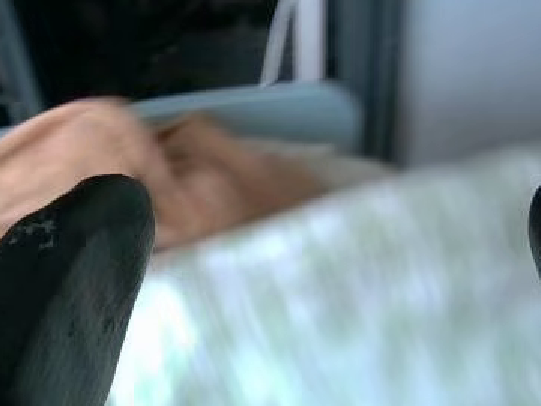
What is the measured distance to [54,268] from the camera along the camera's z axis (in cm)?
7.0

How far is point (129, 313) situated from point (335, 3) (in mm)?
776

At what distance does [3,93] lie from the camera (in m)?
1.195

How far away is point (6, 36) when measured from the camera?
1109 millimetres

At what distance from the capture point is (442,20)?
0.801m

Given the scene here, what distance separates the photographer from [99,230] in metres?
0.080

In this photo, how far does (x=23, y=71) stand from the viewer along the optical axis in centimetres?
115.4

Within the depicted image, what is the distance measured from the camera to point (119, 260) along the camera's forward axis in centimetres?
8.9

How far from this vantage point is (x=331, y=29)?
0.841m

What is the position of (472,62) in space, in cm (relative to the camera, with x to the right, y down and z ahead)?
(27.8, -19.3, 81.6)

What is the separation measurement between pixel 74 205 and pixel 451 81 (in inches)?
32.40

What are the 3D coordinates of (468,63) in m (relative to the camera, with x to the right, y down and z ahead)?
(0.272, -0.192, 0.818)

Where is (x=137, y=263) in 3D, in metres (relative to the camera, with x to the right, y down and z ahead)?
(-0.021, 0.010, 0.101)

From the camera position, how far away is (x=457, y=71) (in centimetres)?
82.7
